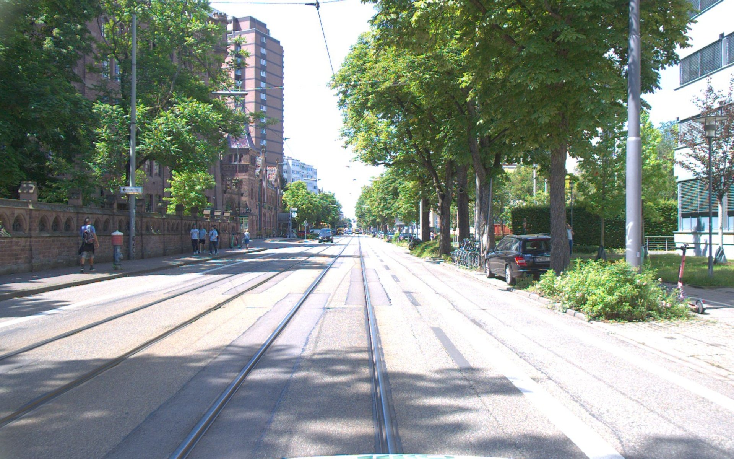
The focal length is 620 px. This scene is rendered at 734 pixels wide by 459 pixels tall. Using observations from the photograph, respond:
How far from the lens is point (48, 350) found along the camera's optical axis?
7.96m

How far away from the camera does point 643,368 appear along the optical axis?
7.09 m

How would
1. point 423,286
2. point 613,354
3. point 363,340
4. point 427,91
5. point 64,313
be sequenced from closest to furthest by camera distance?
point 613,354 → point 363,340 → point 64,313 → point 423,286 → point 427,91

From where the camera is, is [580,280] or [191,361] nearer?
[191,361]

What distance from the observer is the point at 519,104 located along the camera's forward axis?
51.2 feet

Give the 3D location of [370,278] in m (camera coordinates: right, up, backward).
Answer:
(-0.09, -1.62, -20.08)

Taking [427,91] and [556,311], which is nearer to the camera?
[556,311]

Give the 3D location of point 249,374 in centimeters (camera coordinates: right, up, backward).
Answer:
(-132, -151, -658)

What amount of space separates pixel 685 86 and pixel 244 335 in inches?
1218

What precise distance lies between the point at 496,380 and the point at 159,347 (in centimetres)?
436

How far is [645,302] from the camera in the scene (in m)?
11.2

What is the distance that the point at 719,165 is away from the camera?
78.8 feet

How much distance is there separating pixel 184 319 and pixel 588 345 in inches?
259

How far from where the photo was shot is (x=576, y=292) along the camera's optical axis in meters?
12.0

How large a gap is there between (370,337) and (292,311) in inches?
128

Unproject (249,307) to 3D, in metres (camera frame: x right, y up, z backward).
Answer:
(-2.43, -1.53, -12.12)

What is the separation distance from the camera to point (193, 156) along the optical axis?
111 ft

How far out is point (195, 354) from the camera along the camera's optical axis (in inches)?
293

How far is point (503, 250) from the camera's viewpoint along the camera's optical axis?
19787mm

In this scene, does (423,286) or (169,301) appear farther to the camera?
(423,286)

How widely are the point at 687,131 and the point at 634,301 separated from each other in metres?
16.5

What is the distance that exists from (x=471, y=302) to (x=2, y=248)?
1446cm

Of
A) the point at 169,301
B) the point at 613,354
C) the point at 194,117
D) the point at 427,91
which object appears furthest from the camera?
the point at 194,117
